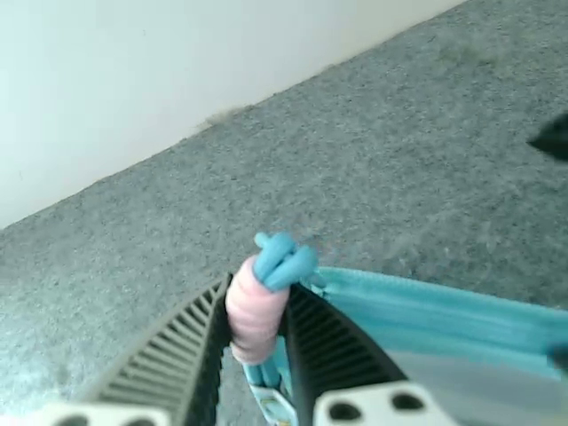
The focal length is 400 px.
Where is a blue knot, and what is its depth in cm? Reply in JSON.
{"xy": [281, 259], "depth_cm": 9.5}
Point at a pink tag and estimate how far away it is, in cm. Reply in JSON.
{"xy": [256, 318], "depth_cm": 9.7}
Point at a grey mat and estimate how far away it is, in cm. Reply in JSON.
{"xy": [399, 133], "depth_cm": 38.1}
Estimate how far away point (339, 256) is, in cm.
31.6
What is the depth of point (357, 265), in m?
0.307
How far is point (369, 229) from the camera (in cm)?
32.4
